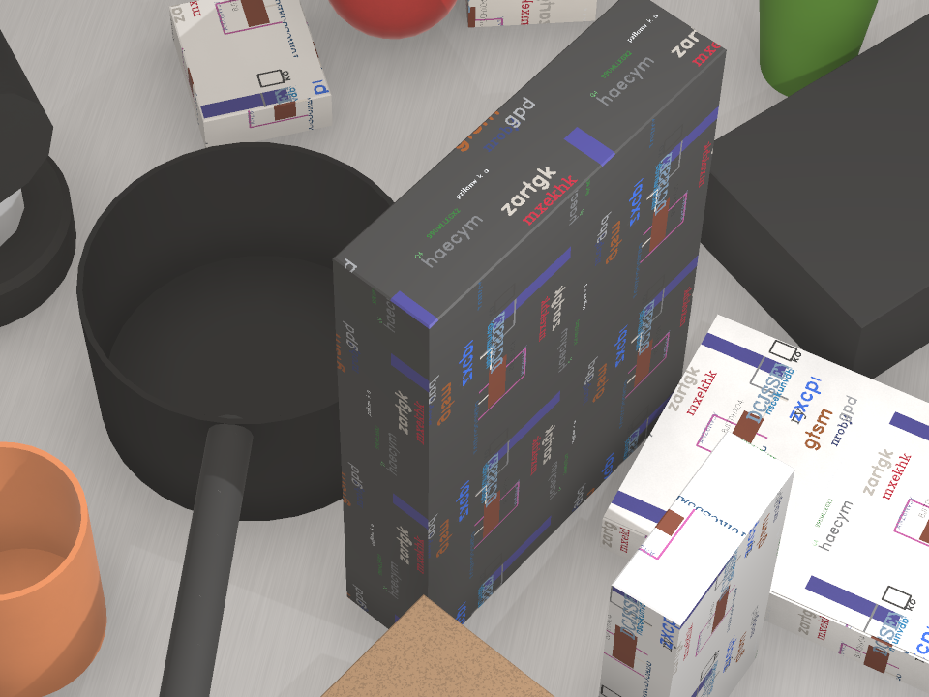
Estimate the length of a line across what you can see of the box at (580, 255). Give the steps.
True size ≈ 24.6 cm
Edges: (343, 496), (716, 118)
Size in the image = √((716 − 343)² + (496 − 118)²) = 531 px
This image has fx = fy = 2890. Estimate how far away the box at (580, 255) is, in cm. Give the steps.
Depth = focal length × true size / size in the image = 2890 × 24.6 / 531 = 133.9 cm
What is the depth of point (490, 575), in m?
1.41
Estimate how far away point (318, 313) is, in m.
1.52
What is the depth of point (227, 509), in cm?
134.0
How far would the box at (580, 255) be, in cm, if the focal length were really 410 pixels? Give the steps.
Depth = focal length × true size / size in the image = 410 × 24.6 / 531 = 19.0 cm
